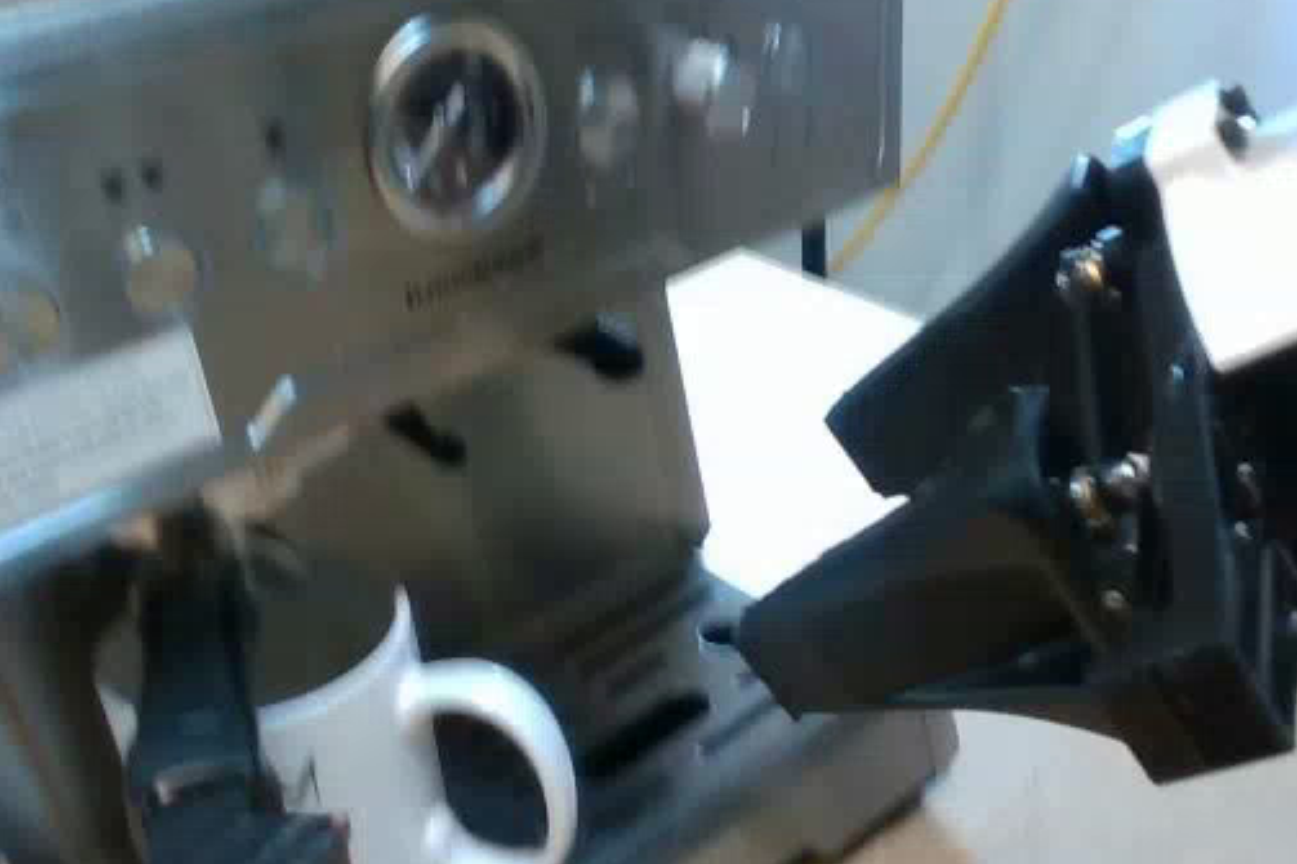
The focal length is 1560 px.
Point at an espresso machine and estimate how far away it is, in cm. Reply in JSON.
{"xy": [235, 287], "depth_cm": 32.0}
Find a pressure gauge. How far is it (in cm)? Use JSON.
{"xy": [460, 130], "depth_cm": 34.6}
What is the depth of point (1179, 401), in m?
0.219
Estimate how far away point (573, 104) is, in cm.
36.5
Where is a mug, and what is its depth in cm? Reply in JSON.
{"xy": [351, 749], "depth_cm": 40.5}
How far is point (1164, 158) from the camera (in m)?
0.228
